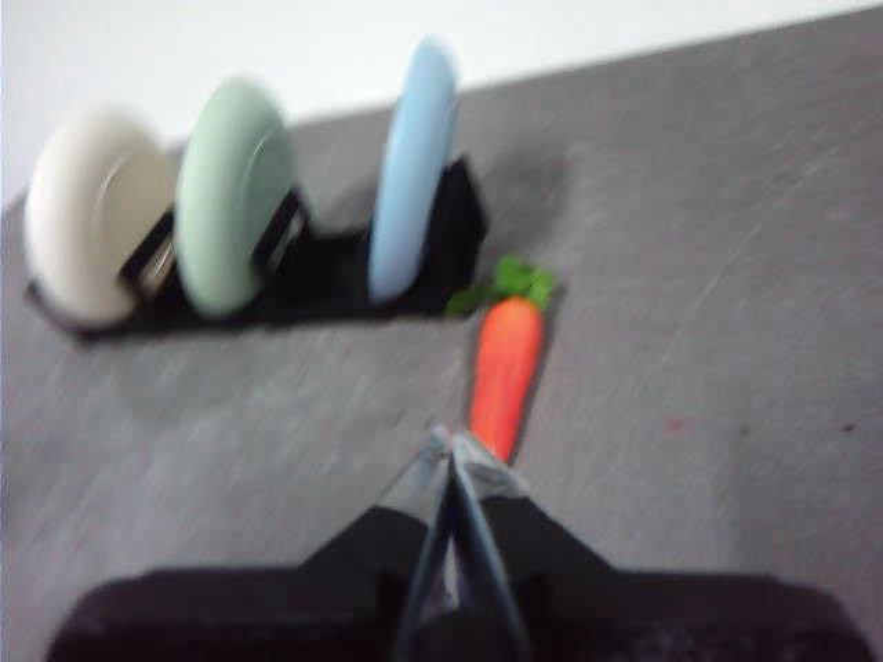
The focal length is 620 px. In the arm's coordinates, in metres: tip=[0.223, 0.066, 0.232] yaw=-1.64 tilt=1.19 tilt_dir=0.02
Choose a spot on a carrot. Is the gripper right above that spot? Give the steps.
Carrot: at (511, 338)
Spot straight below the gripper: below the picture
Error right in the picture ≈ -0.001 m
Error up in the picture ≈ 0.216 m
Picture right, in the arm's axes = (cos(yaw), sin(yaw)) = (cos(-1.64), sin(-1.64)) = (-0.069, -0.998)
Picture up, in the arm's axes = (-sin(yaw), cos(yaw)) = (0.998, -0.069)
Move = error right · picture right + error up · picture up = -0.001 · (-0.069, -0.998) + 0.216 · (0.998, -0.069) = (0.216, -0.014) m
New position = tip + move = (0.223, 0.066) + (0.216, -0.014) = (0.439, 0.052) m
Distance to move = √(0.216² + (-0.014)²) = 0.216 m
Lined up (within 0.02 m)? 0.216 ≥ 0.02, so no
